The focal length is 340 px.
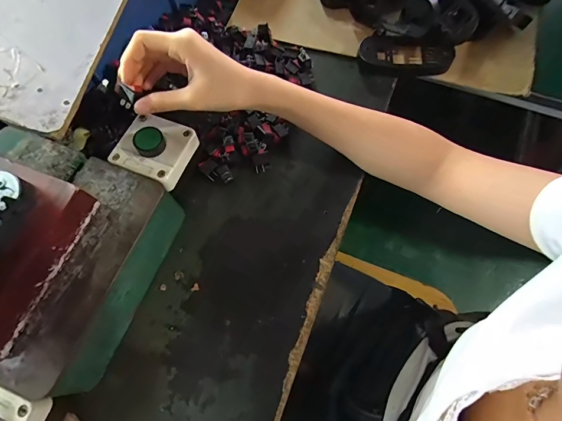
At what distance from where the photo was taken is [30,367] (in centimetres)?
26.3

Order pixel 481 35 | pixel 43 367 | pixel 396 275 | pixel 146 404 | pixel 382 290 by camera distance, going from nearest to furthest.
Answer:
pixel 43 367
pixel 146 404
pixel 481 35
pixel 382 290
pixel 396 275

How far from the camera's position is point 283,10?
46.8cm

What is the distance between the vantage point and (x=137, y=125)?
355 millimetres

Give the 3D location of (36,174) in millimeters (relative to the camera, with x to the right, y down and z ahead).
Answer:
(-200, -29, 280)

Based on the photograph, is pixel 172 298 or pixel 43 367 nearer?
pixel 43 367

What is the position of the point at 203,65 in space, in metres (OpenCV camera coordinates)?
(-0.069, -0.129, 0.304)

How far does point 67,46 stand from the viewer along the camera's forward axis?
0.989ft

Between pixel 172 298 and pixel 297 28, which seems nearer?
pixel 172 298

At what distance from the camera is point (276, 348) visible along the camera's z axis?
323mm

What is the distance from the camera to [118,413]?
1.021 ft

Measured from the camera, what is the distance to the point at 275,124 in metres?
0.40

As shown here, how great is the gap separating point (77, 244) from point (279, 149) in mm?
223

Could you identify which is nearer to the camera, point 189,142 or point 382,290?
point 189,142

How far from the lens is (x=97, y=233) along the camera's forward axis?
300 millimetres

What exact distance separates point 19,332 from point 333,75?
1.378ft

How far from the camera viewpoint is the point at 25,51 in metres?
0.29

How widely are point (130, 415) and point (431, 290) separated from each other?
0.53m

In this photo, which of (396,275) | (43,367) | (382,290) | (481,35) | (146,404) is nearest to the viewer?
(43,367)

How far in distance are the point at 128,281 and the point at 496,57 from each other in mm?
487

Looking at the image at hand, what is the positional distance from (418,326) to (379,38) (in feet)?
1.21

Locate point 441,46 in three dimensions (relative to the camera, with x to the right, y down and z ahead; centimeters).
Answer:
(19.5, -19.9, 41.6)

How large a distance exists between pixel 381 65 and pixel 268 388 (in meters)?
0.38
